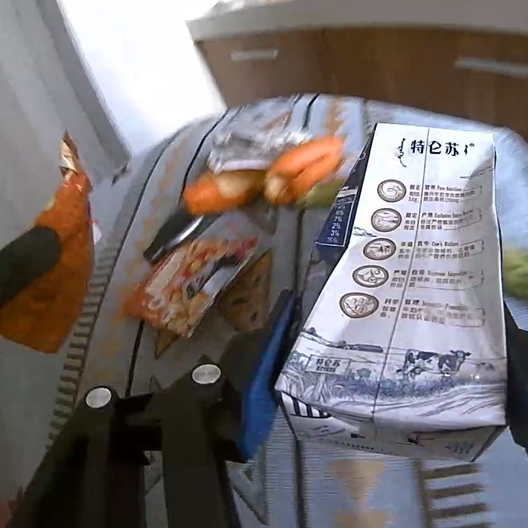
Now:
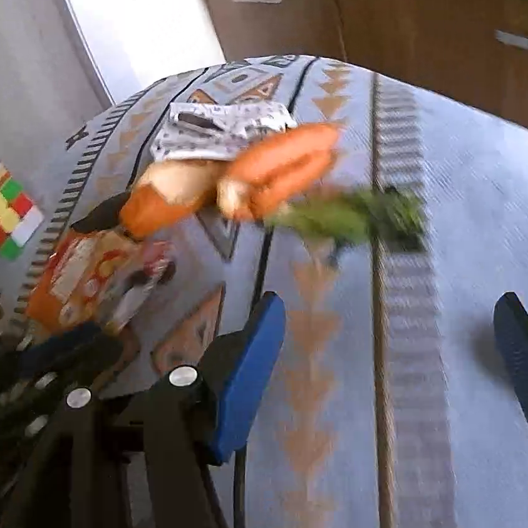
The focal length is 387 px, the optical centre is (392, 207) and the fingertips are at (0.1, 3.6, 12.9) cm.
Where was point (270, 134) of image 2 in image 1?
[294, 147]
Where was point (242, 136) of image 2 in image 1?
[275, 149]
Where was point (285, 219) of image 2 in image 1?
[312, 199]
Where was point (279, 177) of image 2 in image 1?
[307, 171]
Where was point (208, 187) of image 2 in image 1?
[253, 186]
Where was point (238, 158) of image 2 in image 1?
[274, 163]
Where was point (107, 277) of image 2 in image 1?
[196, 271]
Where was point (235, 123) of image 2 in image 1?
[267, 142]
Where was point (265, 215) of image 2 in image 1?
[298, 197]
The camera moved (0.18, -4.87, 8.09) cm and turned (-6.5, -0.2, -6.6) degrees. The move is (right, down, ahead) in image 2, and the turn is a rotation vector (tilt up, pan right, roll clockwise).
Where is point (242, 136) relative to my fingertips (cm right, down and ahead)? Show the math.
Match in image 1: (275, 149)
Lens distortion: large, but it mostly cancels out here
Corrected for the turn = (275, 149) rotated by (6.5, 0.2, 6.6) degrees = (284, 90)
Parallax in y = 90 − 136 = -46 px
Pixels from centre = 90 − 207 = -117 px
Depth = (focal length × move down − pixels from centre × move ahead) / parallax = (387 × (-4.87) − (-117) × 8.09) / (-46) = (-1884.69 − (-946.53)) / (-46) = -938.16 / (-46) = 20.4 cm
Right of the camera ≈ -8.4 cm
Down from the camera ≈ -4.0 cm
From the fingertips = (right, down, depth) − fingertips = (-8.4, -4.0, 20.4) − (0.1, 3.6, 12.9) = (-8.5, -7.6, 7.5) cm
If I closed now, would that point be between the fingertips? no
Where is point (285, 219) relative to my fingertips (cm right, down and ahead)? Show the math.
Match in image 1: (312, 199)
Lens distortion: small
Corrected for the turn = (312, 199) rotated by (6.5, 0.2, 6.6) degrees = (317, 146)
Parallax in y = 146 − 219 = -73 px
Pixels from centre = 146 − 207 = -61 px
Depth = (focal length × move down − pixels from centre × move ahead) / parallax = (387 × (-4.87) − (-61) × 8.09) / (-73) = (-1884.69 − (-493.49)) / (-73) = -1391.2 / (-73) = 19.1 cm
Right of the camera = (x − centre x) × depth / focal length = (285 − 392) × 19.1 / 387 = -5.3 cm
Down from the camera = (y − centre y) × depth / focal length = (219 − 207) × 19.1 / 387 = 0.6 cm
From the fingertips = (right, down, depth) − fingertips = (-5.3, 0.6, 19.1) − (0.1, 3.6, 12.9) = (-5.4, -3.0, 6.2) cm
If I closed now, would that point be between the fingertips? no
